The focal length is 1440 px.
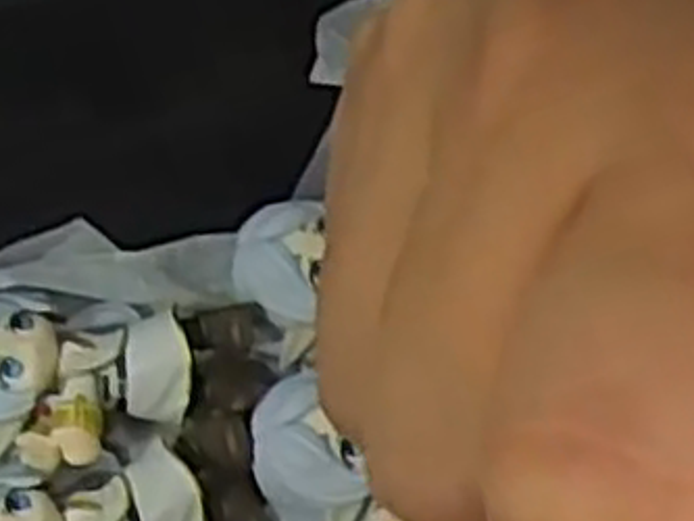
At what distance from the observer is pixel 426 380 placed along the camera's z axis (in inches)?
5.28

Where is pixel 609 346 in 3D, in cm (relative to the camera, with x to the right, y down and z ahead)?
(2.0, 0.7, 11.5)

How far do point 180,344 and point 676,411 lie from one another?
0.576ft

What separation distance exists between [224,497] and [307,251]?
51 millimetres

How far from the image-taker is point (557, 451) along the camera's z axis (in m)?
0.113

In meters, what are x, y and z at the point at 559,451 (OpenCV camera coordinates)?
(0.016, 0.015, 0.113)

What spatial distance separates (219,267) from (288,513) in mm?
61

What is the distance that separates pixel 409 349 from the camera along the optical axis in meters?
0.136

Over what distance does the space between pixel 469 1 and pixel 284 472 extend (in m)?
0.141

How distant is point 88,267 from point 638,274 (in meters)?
0.192

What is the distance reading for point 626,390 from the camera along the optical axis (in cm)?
11.3

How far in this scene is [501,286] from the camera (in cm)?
12.9

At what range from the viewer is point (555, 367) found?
11.7 cm

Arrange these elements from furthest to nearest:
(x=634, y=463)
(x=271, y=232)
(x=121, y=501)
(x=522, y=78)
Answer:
(x=271, y=232) → (x=121, y=501) → (x=522, y=78) → (x=634, y=463)

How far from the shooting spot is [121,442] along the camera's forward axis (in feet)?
0.951

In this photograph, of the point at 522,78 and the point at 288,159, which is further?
the point at 288,159

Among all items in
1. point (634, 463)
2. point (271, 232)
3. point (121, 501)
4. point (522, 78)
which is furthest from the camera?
point (271, 232)

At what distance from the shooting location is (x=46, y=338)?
27.2 centimetres

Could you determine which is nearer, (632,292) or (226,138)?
(632,292)

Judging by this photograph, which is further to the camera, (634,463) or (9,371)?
(9,371)

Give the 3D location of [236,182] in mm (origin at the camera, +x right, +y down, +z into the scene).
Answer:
(-22, -16, 291)

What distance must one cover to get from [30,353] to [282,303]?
5.1 centimetres

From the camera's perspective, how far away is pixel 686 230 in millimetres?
118
